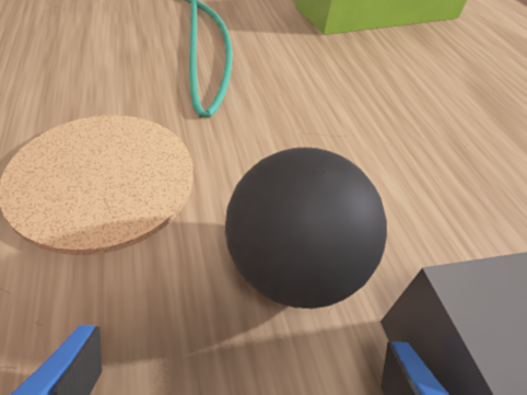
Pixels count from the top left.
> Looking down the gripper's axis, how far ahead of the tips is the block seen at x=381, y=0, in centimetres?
22.2
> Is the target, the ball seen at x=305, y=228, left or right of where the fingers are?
right
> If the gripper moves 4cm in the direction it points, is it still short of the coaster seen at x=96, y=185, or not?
yes
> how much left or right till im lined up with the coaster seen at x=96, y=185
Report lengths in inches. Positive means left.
2.7
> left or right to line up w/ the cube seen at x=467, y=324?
right
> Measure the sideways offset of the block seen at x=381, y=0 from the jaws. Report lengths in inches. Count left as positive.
-3.9
